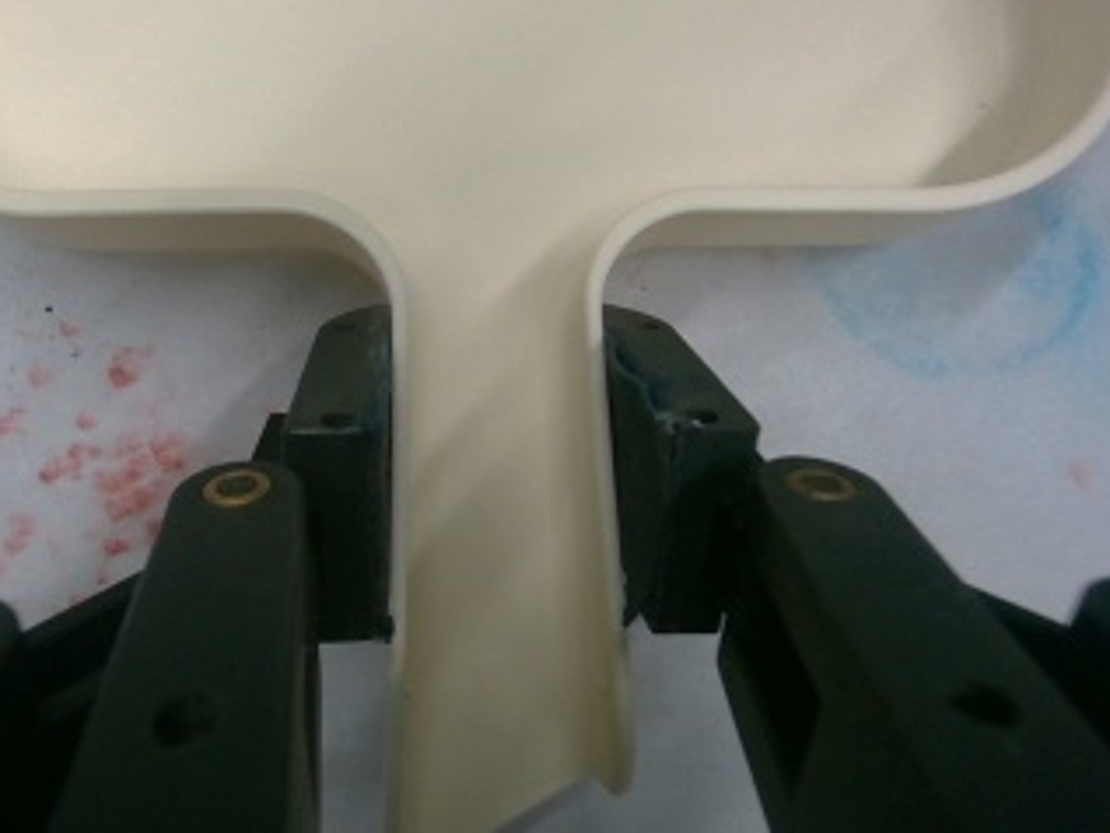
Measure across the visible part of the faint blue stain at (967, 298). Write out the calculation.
True size ~ 4.2 cm
Opposite edges: (852, 332), (1104, 259)
Size in pixels = sqrt((1104 - 852)**2 + (332 - 259)**2) = 262 px
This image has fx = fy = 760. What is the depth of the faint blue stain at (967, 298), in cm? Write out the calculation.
Distance = focal length * true size / size in pixels = 760 * 4.2 / 262 = 12.2 cm
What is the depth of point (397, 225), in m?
0.110
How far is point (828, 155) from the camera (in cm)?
11.2
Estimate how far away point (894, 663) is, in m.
0.052
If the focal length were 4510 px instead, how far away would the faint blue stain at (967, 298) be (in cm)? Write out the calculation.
Distance = focal length * true size / size in pixels = 4510 * 4.2 / 262 = 72.3 cm
